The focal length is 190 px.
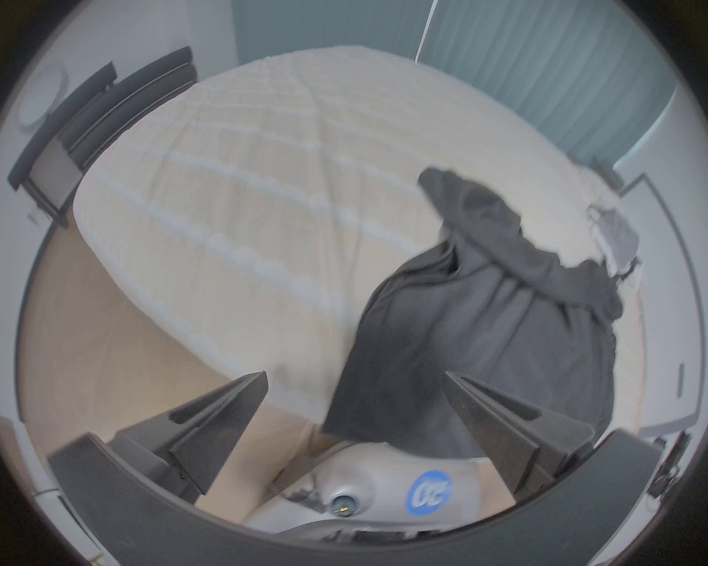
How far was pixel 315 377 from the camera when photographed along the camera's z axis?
0.12 m

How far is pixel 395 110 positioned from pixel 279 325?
38.0cm

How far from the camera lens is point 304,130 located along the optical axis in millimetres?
201

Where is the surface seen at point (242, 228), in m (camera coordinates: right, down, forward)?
(-0.093, -0.046, 0.145)

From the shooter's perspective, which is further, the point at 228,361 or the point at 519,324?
the point at 519,324

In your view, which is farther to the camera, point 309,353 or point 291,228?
point 291,228

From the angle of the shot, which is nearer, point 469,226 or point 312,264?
point 312,264

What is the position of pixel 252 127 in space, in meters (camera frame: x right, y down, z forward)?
(-0.134, -0.207, 0.193)

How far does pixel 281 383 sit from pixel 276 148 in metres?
0.23

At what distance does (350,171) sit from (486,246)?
0.16 m

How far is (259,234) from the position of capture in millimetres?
145

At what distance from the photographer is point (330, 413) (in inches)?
4.55

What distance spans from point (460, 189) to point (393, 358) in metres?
0.18

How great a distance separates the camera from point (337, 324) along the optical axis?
0.13 meters

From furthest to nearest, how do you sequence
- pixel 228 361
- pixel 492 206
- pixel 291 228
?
pixel 492 206
pixel 291 228
pixel 228 361

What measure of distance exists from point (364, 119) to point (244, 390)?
33.7cm

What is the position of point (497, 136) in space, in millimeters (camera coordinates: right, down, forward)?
(363, -367, 330)

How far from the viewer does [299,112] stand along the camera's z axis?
0.709ft

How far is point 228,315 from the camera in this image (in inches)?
4.87

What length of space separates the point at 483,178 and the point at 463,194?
0.12 metres

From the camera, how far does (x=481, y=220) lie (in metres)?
0.17

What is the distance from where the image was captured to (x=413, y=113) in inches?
10.57

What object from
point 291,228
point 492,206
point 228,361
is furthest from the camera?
point 492,206
